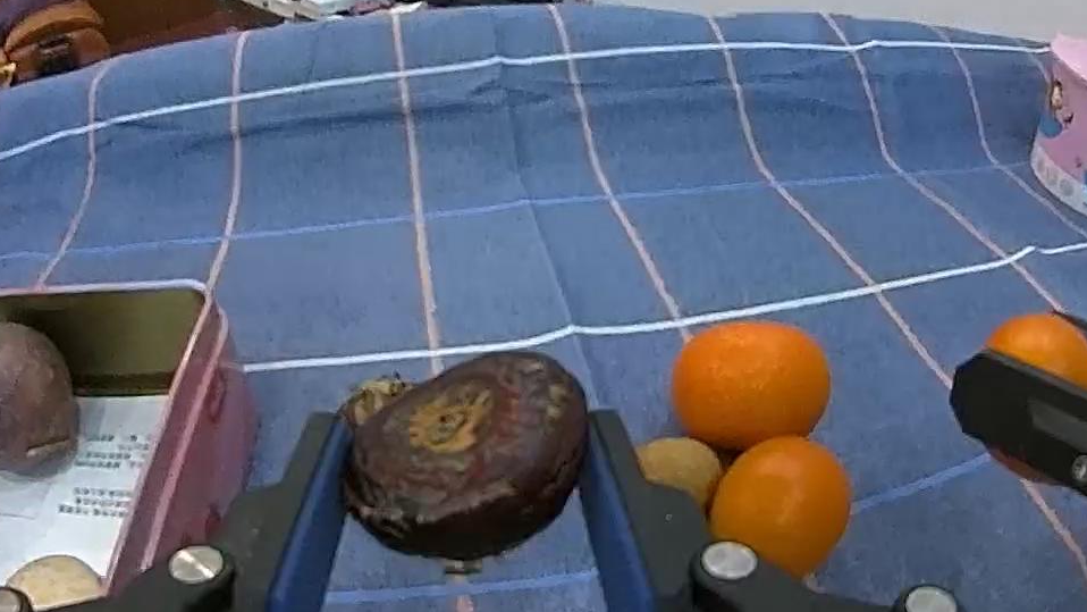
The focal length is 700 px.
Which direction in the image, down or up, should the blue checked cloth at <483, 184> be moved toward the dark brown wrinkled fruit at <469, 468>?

down

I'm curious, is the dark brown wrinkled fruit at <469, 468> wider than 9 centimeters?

no

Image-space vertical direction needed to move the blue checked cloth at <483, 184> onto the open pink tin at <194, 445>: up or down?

down

